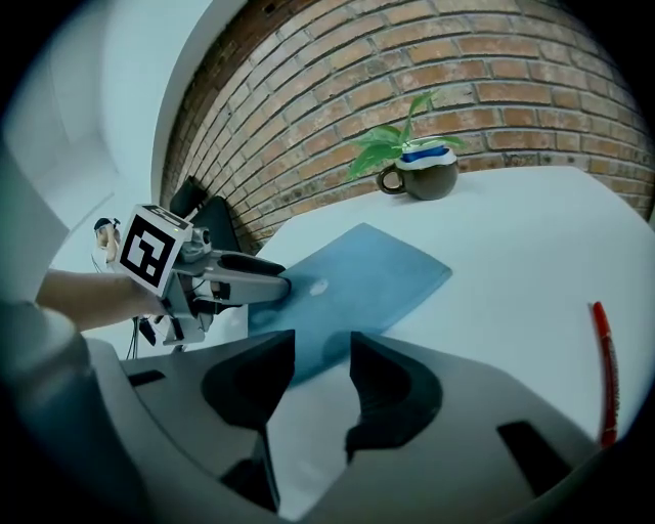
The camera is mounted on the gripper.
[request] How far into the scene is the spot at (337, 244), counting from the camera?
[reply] Along the camera's viewing axis, the spot at (337, 244) is 23.4 centimetres out.
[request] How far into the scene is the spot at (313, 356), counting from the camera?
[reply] Along the camera's viewing axis, the spot at (313, 356) is 12.1 centimetres out.
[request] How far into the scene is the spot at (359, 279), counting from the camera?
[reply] Along the camera's viewing axis, the spot at (359, 279) is 16.0 centimetres out.
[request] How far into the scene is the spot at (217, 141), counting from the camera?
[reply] Along the camera's viewing axis, the spot at (217, 141) is 49.1 centimetres out.
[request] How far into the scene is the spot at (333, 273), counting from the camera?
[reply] Along the camera's viewing axis, the spot at (333, 273) is 18.7 centimetres out.
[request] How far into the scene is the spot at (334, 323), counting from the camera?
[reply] Along the camera's viewing axis, the spot at (334, 323) is 13.5 centimetres out.
